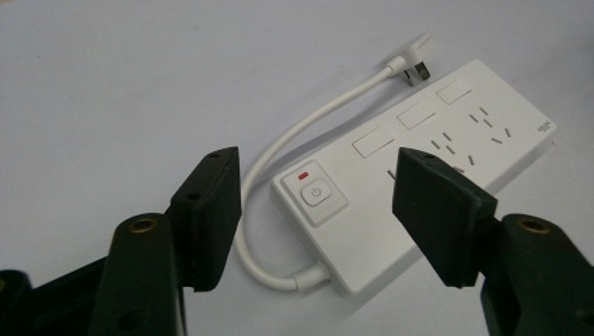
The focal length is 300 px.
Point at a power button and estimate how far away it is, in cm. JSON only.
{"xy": [315, 192], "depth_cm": 19.1}
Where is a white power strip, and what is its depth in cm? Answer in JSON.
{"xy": [467, 121], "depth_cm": 22.8}
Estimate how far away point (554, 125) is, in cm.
23.4
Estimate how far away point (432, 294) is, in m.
0.196
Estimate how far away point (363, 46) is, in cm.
29.0
